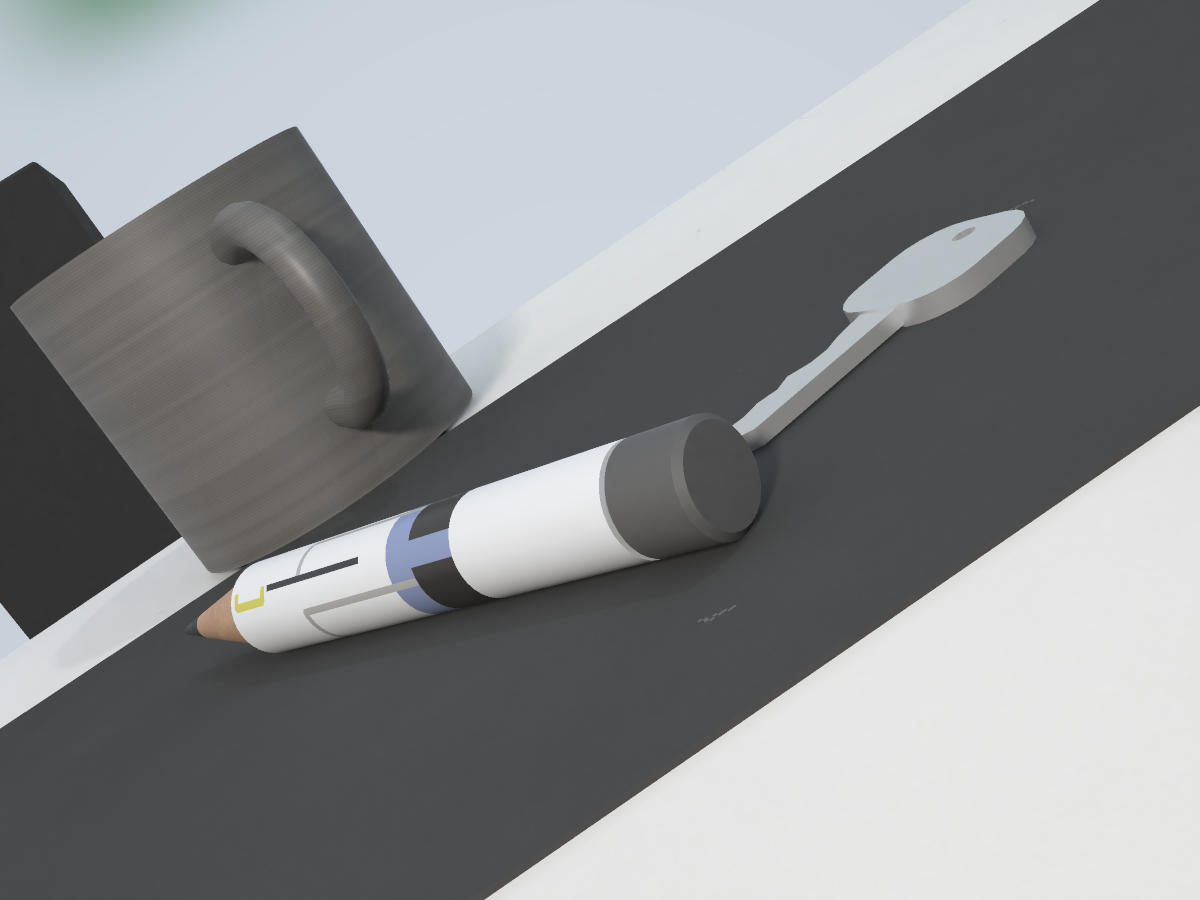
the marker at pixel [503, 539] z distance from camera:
18 centimetres
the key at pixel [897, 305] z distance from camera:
20 centimetres
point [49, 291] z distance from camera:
31 centimetres
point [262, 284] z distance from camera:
31 centimetres
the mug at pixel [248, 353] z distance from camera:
31 centimetres
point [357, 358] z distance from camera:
28 centimetres
